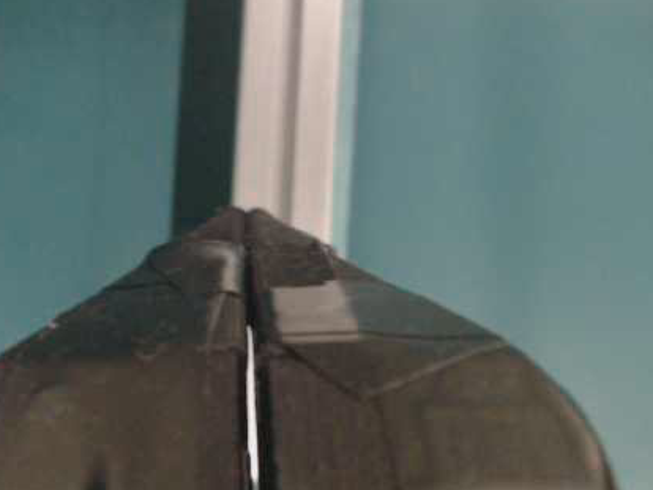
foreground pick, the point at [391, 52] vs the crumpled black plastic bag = not in this picture
the point at [297, 82] / the point at [609, 252] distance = 5.4 in
the rail vs the point at [377, 237] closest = the rail
